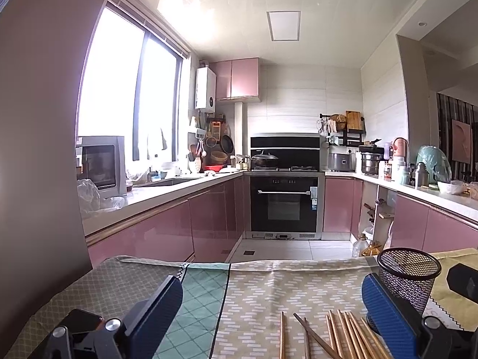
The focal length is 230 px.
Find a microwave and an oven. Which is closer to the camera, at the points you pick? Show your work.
Microwave: pixel (99, 155), depth ~ 61.9 cm
Oven: pixel (285, 201), depth ~ 247.9 cm
Comparison: 61.9 < 247.9
Answer: microwave
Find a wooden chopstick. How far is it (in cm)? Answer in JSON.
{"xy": [307, 347], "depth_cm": 22.6}
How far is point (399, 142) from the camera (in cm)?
159.6
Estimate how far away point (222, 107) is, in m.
2.741
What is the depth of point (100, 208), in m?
0.498
